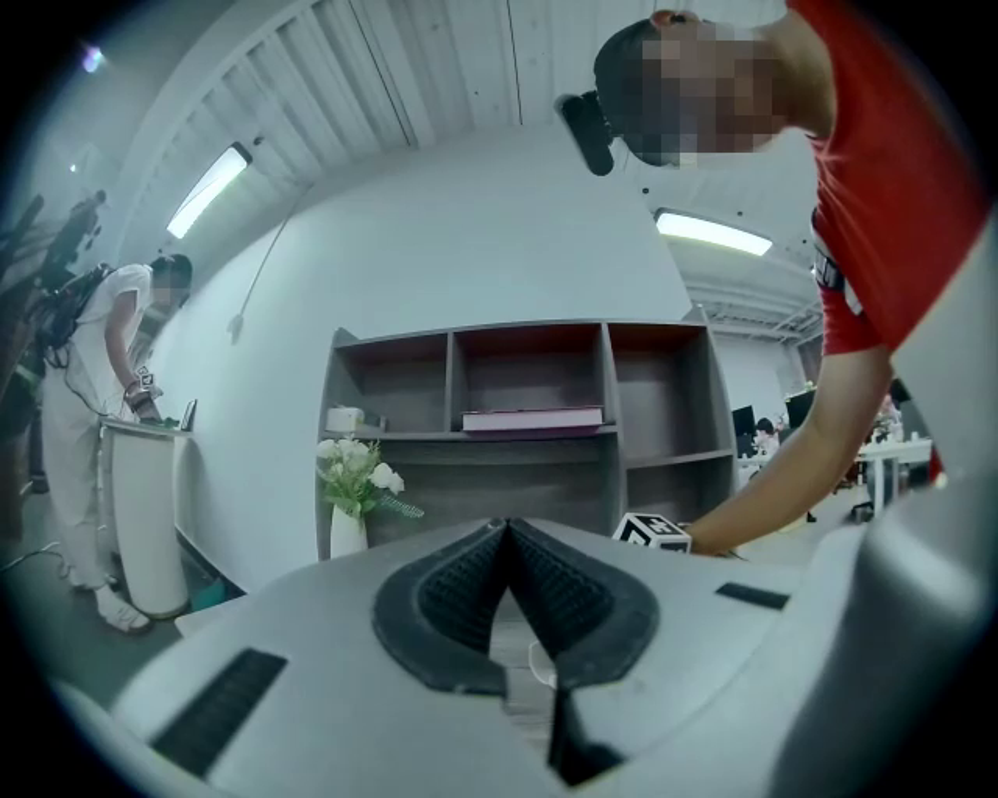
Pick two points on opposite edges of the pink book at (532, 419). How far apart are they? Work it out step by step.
Actual span ~ 23.9 cm
Endpoints: (461, 423), (602, 416)
Span in the image = sqrt((602 - 461)**2 + (423 - 416)**2) = 141 px
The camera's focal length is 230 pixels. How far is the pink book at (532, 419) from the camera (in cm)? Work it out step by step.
Depth = focal length * actual span / span in the image = 230 * 23.9 / 141 = 39.0 cm
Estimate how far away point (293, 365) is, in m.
0.70
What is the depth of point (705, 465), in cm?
41.6
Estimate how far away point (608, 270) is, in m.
0.62
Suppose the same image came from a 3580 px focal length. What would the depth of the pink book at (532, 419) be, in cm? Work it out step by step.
Depth = focal length * actual span / span in the image = 3580 * 23.9 / 141 = 606.8 cm
